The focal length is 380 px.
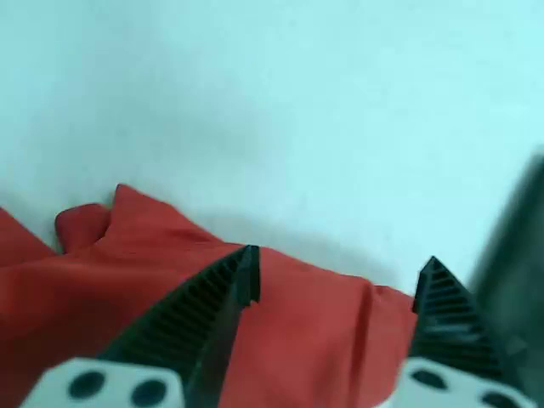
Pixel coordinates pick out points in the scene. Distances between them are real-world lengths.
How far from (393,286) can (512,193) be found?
93 mm

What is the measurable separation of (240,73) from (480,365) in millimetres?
211

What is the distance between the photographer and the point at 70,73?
0.790ft

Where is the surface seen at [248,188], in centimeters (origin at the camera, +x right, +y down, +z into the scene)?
(-2.0, -1.0, 23.3)

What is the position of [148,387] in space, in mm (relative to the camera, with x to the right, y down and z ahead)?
(-25, 34, 72)

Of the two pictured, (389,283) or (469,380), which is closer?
(469,380)

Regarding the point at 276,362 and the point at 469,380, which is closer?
the point at 469,380

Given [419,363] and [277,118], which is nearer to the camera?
[419,363]

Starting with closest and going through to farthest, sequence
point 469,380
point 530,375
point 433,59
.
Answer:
point 469,380 → point 530,375 → point 433,59

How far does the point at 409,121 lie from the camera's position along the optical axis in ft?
0.783

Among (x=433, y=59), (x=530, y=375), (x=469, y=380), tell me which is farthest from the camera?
(x=433, y=59)

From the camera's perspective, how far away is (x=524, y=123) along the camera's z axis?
0.239 m

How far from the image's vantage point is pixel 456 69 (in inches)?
9.58

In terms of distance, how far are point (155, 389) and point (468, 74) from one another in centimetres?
25.1

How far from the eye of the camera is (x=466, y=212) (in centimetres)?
23.3

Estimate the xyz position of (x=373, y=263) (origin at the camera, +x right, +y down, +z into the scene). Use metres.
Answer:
(0.055, 0.035, 0.229)

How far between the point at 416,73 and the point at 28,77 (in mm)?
243

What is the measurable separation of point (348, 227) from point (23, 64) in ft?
0.747

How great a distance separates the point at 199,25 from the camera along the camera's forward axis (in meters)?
0.246

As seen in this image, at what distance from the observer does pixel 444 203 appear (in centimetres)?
23.3

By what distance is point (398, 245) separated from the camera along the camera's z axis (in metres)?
0.230

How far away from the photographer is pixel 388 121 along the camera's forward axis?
239mm

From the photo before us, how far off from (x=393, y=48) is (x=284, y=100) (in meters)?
0.078
